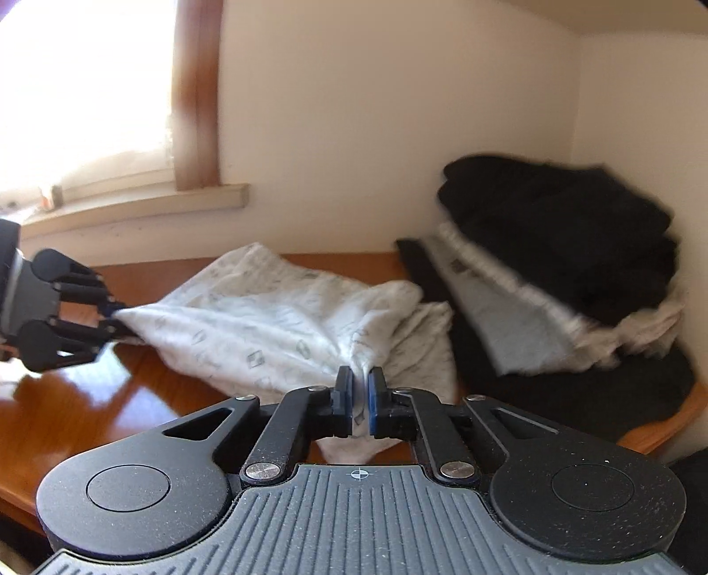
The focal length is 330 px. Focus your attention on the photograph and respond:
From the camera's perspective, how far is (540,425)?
0.220ft

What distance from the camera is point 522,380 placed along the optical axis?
0.242 metres

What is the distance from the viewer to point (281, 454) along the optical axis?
6.2 cm

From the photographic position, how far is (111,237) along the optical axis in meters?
0.471

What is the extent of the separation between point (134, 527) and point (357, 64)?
0.523m

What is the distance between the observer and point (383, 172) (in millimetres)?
474

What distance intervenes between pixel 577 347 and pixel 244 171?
48.1cm

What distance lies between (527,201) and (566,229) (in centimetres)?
9.0

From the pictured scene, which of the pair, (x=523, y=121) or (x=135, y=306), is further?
(x=523, y=121)

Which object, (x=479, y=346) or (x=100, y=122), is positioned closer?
(x=479, y=346)

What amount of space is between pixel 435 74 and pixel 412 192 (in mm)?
201

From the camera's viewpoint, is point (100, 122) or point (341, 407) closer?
point (341, 407)

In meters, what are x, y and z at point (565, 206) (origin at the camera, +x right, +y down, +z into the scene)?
(0.252, -0.112, 0.311)

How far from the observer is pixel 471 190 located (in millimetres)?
417

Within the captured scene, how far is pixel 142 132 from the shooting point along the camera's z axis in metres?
0.419

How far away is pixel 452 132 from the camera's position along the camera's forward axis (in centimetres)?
44.8

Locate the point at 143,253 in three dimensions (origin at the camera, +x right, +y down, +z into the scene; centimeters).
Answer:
(-36.6, -8.8, 49.5)

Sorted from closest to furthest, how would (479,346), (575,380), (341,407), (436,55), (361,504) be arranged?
(361,504) < (341,407) < (575,380) < (479,346) < (436,55)

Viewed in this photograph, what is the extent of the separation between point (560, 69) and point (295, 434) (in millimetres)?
674

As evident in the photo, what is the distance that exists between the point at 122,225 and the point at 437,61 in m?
0.589

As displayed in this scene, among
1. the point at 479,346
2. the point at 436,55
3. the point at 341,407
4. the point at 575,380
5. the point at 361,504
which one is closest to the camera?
the point at 361,504

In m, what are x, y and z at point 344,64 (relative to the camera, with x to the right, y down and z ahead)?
(-0.007, -0.347, 0.386)

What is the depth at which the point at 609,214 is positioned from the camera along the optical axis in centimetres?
29.0
